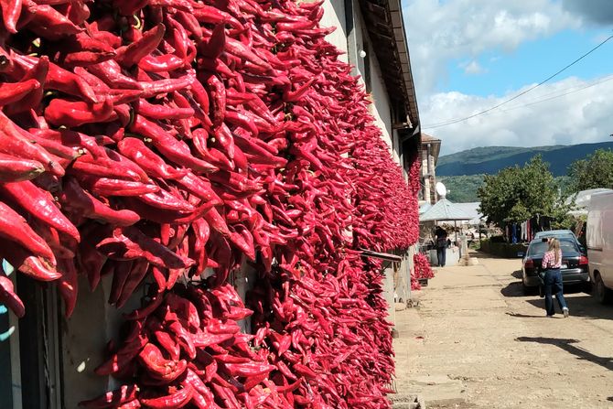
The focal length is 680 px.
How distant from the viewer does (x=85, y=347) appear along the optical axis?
1.68 meters

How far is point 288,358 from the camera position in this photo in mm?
3047

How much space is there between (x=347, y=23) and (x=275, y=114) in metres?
5.35

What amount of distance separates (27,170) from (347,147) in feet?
10.6

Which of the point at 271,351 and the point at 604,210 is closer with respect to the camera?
the point at 271,351

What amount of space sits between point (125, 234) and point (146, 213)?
0.06m

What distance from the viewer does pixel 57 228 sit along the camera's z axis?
3.13 feet

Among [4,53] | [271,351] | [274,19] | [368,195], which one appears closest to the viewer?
[4,53]

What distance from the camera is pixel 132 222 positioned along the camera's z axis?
1.13 meters

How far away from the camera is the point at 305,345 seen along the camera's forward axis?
3.18m

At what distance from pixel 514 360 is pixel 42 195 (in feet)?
35.6

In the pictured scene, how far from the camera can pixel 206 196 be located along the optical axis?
138 centimetres

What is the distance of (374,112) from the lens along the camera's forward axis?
36.2 feet

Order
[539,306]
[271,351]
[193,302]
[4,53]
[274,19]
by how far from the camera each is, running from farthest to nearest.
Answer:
1. [539,306]
2. [271,351]
3. [274,19]
4. [193,302]
5. [4,53]

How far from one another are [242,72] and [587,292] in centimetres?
1962

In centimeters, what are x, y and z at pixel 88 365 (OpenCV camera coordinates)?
(-54, 40, 167)

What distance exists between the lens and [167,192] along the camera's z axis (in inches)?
50.3

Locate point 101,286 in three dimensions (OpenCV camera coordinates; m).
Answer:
(-0.50, 0.20, 1.65)

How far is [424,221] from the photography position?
38594 millimetres

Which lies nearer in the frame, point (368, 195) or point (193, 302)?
point (193, 302)

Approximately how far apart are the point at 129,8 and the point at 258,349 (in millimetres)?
1911

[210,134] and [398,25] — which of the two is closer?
[210,134]

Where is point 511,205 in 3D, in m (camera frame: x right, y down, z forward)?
(14.53, 0.06, 48.22)
